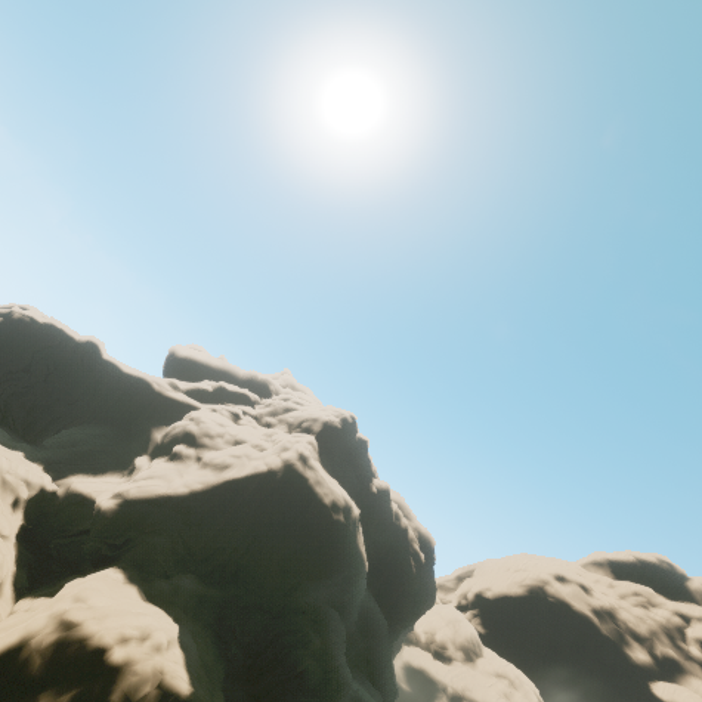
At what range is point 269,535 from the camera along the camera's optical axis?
38.0 meters

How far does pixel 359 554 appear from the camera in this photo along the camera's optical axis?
145ft

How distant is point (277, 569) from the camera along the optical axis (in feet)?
123

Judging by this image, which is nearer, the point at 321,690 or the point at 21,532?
the point at 21,532

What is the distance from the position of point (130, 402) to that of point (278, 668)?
27625 mm

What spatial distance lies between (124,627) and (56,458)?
17.7 metres

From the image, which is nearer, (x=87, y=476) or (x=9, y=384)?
(x=87, y=476)

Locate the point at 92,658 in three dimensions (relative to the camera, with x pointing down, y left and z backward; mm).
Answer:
(15384, 13004, -22950)

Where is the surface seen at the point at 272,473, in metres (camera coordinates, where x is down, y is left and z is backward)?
(10.87, 7.13, -41.46)

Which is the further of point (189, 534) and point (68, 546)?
point (189, 534)

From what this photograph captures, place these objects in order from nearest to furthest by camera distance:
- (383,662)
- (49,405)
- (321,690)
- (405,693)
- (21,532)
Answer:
(21,532) → (321,690) → (49,405) → (383,662) → (405,693)

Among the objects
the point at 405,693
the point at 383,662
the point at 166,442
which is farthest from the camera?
the point at 405,693

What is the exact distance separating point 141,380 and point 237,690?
29.2 meters

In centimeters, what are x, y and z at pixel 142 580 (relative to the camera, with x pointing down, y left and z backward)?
(1498, 1371, -3009)

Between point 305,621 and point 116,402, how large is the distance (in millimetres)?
27503

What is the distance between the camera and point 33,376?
45340 mm

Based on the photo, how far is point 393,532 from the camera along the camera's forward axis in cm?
6375

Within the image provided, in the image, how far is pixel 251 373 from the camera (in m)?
67.2

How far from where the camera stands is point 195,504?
36.6m

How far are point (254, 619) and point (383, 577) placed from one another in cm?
2667

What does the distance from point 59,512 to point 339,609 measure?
26047 mm

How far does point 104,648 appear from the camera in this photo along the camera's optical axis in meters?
23.4

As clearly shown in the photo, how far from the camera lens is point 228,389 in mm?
57829
